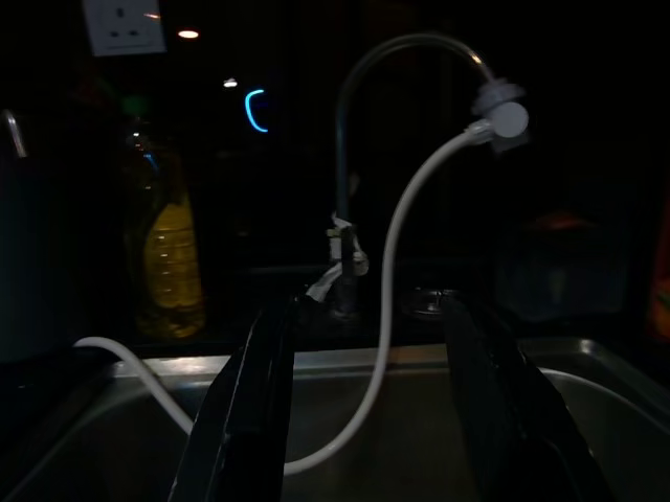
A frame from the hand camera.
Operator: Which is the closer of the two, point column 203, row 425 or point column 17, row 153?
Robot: point column 203, row 425
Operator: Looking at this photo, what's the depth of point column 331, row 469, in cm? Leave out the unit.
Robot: 44.4
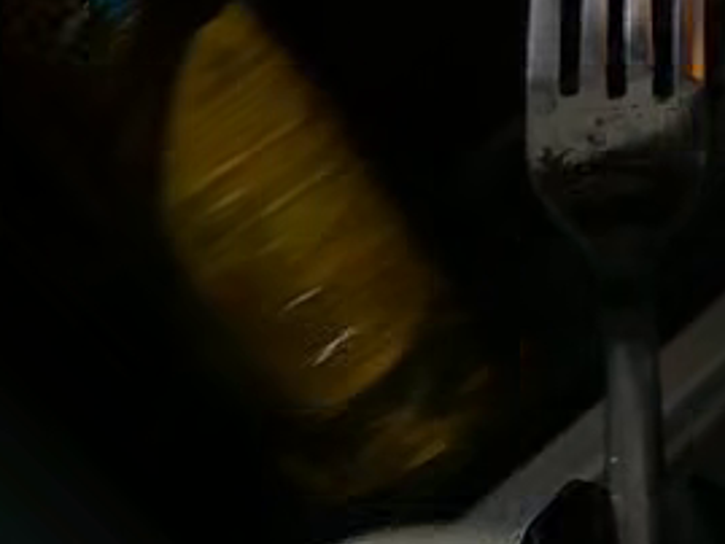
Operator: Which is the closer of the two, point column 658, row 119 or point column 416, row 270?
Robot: point column 658, row 119
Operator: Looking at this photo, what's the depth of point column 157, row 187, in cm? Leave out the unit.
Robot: 34.9
